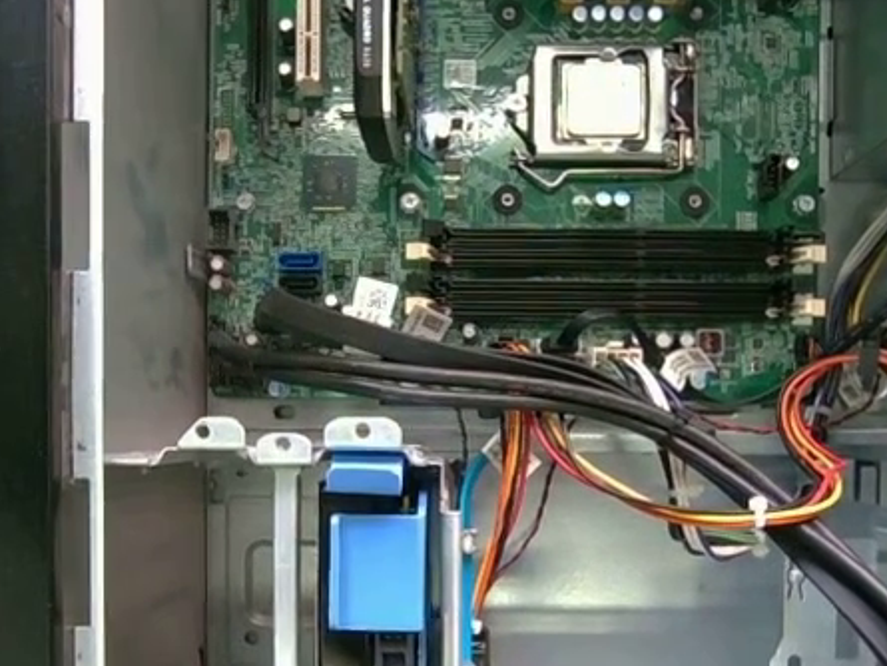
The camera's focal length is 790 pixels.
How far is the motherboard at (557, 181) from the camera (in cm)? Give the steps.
True size ≈ 24.6 cm
Opposite edges: (210, 181), (820, 181)
Size in the image = 820 - 210 = 610 px
Distance from the camera = focal length · true size / size in the image = 790 · 24.6 / 610 = 31.9 cm
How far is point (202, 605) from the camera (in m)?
0.32
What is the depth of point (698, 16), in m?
0.31
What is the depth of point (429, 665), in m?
0.19
